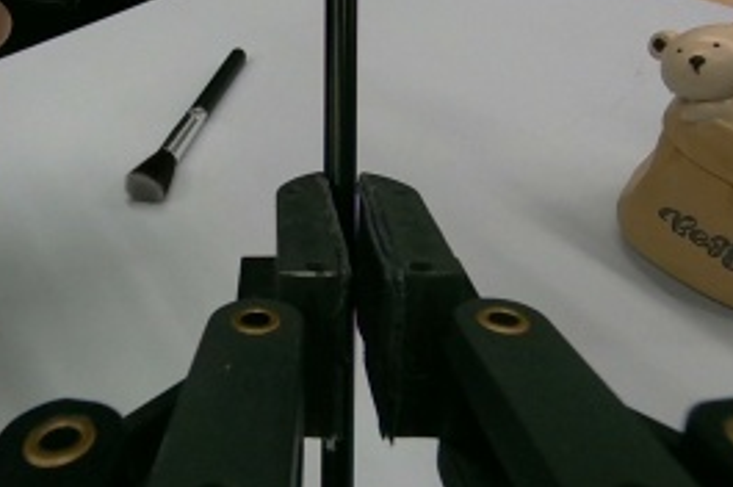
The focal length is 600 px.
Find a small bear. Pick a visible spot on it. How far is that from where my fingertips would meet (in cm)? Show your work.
Where the fingertips would meet: pixel (336, 223), depth ≈ 11.2 cm
Small bear: pixel (712, 56), depth ≈ 18.8 cm
Ahead = object depth − fingertip depth = 18.8 − 11.2 = 7.6 cm
Right of the fingertips ≈ 12.5 cm
Down from the fingertips ≈ -4.8 cm
Distance = √(ahead² + right² + down²) = √(7.6² + 12.5² + (-4.8)²) = 15.4 cm
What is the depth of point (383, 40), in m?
0.422
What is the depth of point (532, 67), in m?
0.368
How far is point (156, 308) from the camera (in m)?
0.278
